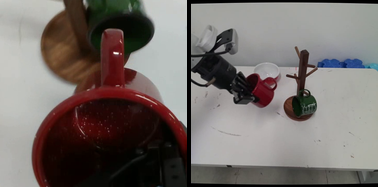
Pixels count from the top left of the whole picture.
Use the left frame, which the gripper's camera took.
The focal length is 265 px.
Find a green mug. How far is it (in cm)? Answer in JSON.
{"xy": [118, 22], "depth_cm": 35.2}
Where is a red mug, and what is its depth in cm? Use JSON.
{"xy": [109, 132], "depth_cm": 22.4}
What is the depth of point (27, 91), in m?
0.421
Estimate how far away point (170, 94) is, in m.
0.447
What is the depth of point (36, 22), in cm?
45.1
